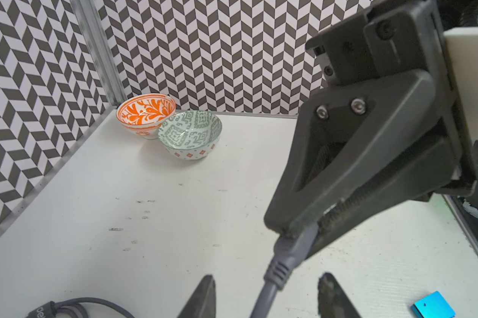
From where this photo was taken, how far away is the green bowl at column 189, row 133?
Around 52.1 centimeters.
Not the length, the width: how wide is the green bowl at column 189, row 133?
I'd say 11.5 centimeters.
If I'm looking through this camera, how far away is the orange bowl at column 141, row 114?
54.6 centimeters or so.
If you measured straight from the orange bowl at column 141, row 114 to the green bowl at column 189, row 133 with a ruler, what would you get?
About 12.0 centimeters apart.
